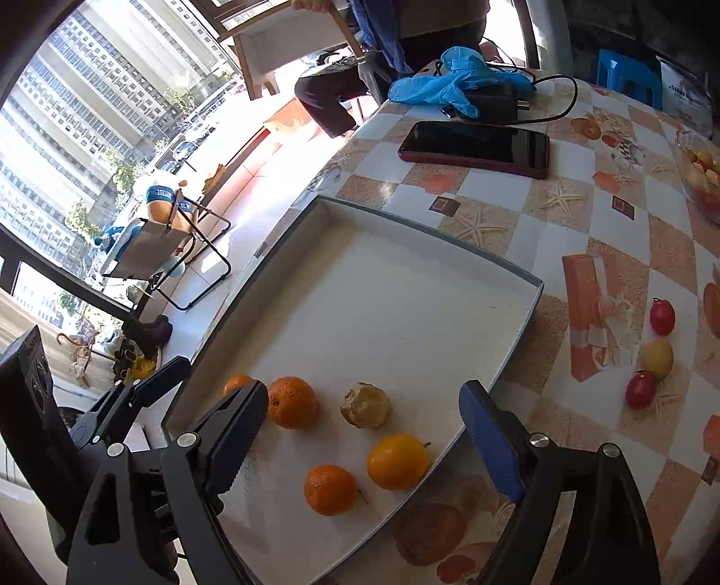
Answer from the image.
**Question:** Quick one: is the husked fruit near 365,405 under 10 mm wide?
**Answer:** no

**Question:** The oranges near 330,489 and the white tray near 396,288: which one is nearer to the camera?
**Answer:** the oranges

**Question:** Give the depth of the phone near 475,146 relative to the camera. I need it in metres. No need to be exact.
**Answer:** 0.23 m

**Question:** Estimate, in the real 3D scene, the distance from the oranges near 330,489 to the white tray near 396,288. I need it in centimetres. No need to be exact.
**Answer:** 15 cm

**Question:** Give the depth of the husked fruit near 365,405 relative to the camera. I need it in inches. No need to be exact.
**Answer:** 6 in

